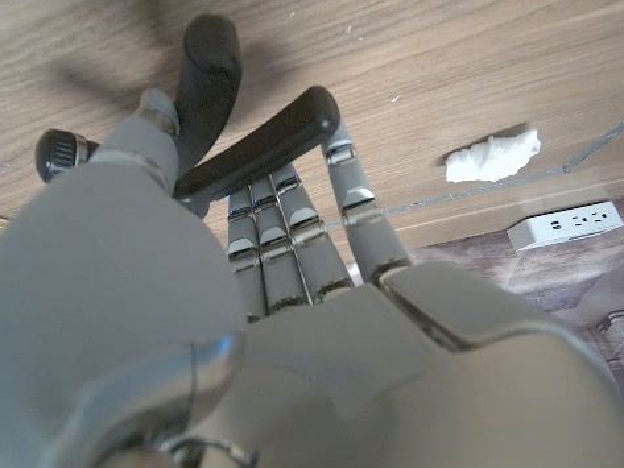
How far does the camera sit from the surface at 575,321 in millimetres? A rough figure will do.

About 643 mm from the camera.

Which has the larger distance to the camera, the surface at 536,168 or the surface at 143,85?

Probably the surface at 536,168.

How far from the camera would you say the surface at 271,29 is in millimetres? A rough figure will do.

Roughly 153 mm from the viewpoint.

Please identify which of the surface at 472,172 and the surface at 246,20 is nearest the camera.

The surface at 246,20 is in front.

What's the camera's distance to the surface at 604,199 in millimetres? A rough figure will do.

Estimated at 605 mm.

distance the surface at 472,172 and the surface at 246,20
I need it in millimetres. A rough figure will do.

The distance is about 251 mm.

